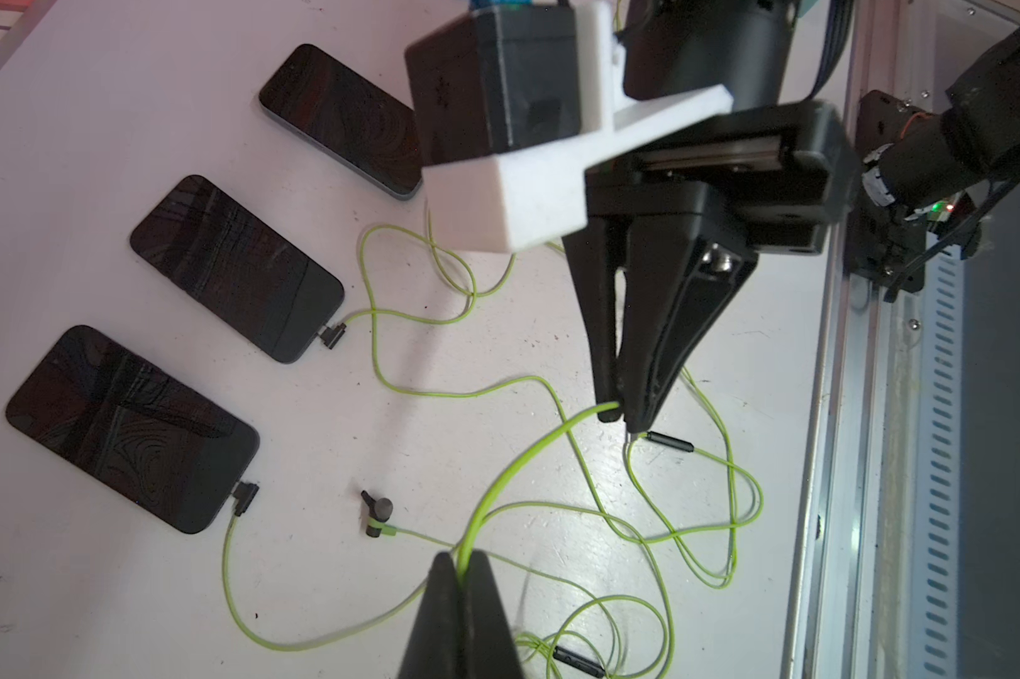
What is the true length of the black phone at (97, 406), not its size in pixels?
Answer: 15.0 cm
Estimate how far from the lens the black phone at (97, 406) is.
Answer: 27.7 cm
